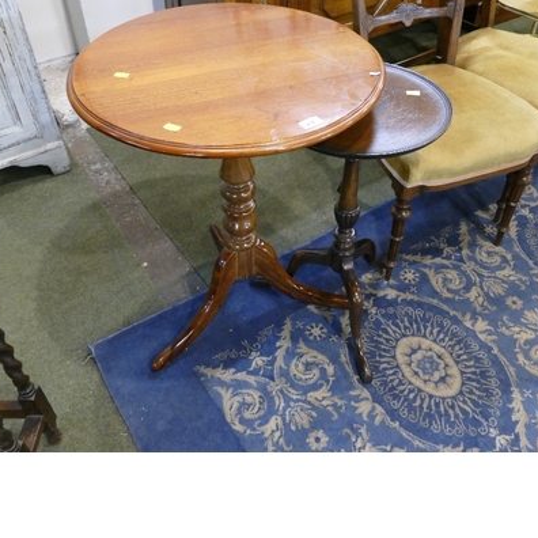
The olive green seat cushion seen at (474, 132) has a width of 0.41 meters.
The olive green seat cushion seen at (474, 132) is at a depth of 1.97 meters.
